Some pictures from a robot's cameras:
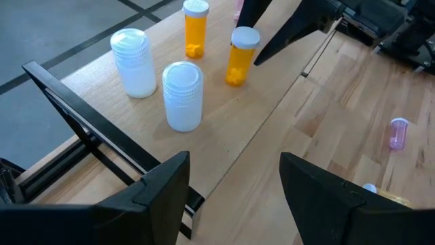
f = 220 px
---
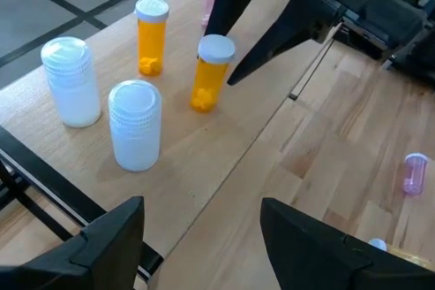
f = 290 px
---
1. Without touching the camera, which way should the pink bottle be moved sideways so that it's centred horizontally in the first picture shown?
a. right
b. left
b.
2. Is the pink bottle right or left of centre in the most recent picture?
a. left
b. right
b.
